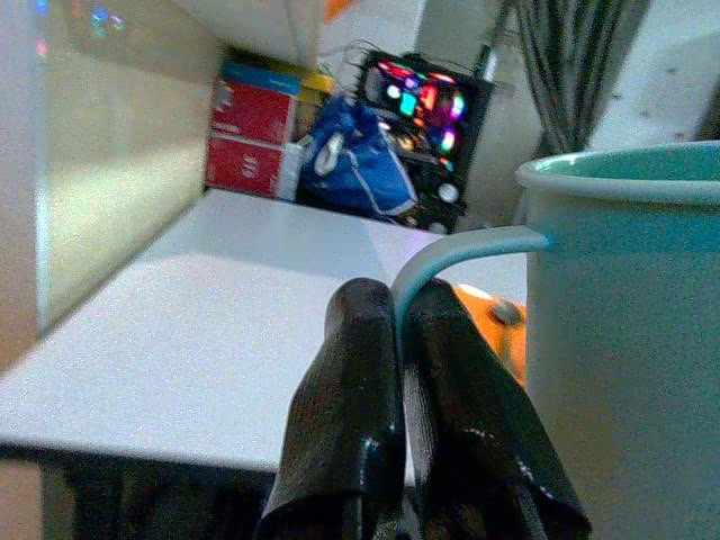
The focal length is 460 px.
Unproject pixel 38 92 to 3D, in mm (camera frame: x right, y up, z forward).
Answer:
(-245, 133, 348)

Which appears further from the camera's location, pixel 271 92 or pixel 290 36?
pixel 271 92

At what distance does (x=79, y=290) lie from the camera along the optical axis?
46.4 centimetres

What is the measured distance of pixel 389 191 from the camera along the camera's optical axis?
1050mm

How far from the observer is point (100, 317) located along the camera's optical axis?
37.1cm

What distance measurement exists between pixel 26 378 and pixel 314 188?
0.77m

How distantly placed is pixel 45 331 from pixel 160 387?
175 mm

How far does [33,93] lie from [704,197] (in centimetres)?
41.9

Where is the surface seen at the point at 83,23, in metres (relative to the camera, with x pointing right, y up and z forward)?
(-0.237, 0.210, 0.392)

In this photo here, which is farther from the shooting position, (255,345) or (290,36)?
(290,36)

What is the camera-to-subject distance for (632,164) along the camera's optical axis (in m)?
0.13

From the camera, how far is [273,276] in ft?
1.79

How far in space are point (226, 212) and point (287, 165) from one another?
23.3cm

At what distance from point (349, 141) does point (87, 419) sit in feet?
2.81

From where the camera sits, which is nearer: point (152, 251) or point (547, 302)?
point (547, 302)

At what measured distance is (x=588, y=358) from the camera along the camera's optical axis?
0.309ft

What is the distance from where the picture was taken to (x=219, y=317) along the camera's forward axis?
1.378 feet

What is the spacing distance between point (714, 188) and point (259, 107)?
3.059ft

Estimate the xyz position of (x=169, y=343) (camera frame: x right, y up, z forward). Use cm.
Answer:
(-15.1, -6.1, 36.2)

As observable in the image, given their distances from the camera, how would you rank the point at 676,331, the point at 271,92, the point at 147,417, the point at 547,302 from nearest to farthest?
the point at 676,331 → the point at 547,302 → the point at 147,417 → the point at 271,92

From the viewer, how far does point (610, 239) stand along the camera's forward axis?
8.3 centimetres

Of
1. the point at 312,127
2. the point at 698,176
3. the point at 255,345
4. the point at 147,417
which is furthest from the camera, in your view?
the point at 312,127

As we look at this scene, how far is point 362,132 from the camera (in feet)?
3.43
